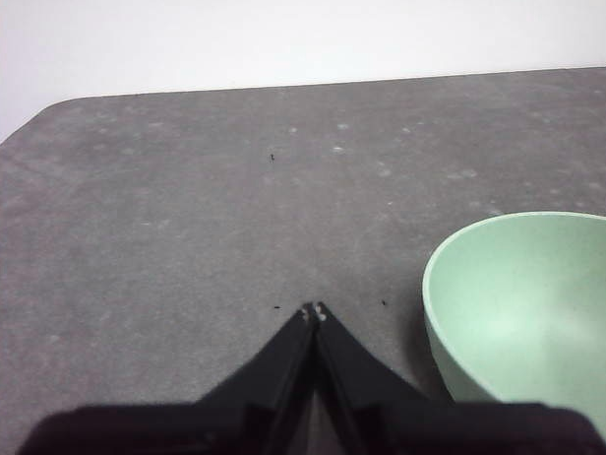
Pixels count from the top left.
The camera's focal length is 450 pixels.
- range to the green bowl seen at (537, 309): 26.4 centimeters
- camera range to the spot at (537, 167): 46.2 centimeters
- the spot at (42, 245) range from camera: 38.5 centimeters
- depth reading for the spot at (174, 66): 73.5 centimeters
